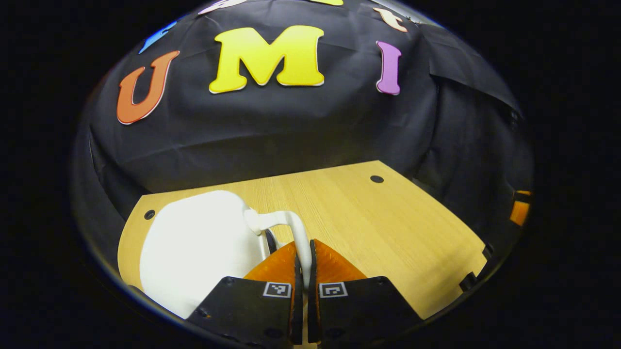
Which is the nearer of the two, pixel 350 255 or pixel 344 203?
pixel 350 255

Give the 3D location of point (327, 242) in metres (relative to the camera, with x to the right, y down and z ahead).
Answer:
(0.038, 0.156, 0.294)

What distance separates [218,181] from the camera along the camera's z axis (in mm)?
448

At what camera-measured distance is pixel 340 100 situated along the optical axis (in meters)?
0.43

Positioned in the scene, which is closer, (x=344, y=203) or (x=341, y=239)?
(x=341, y=239)

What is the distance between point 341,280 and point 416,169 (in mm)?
855

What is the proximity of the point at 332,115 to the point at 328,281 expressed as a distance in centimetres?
48.8

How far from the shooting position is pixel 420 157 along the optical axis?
0.66m

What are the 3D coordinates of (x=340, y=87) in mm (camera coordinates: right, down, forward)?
(98, -322, 408)

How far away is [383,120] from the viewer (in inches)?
20.95

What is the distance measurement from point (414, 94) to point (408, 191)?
509 millimetres

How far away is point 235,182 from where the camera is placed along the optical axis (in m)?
0.48

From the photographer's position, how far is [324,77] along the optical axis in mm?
377

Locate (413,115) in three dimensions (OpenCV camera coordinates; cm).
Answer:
(47.7, -32.1, 53.9)

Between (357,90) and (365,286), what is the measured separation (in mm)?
559

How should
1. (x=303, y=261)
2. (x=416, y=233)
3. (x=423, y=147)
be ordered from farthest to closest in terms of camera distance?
(x=423, y=147) → (x=416, y=233) → (x=303, y=261)

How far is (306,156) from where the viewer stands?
0.52m

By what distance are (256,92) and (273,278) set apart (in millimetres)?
449

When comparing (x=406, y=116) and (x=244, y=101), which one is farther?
(x=406, y=116)

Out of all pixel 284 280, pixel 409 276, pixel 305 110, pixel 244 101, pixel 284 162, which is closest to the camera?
pixel 284 280

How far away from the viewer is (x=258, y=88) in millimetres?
343

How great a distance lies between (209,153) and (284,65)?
14.40 inches

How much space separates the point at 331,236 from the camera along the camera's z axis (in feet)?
1.01
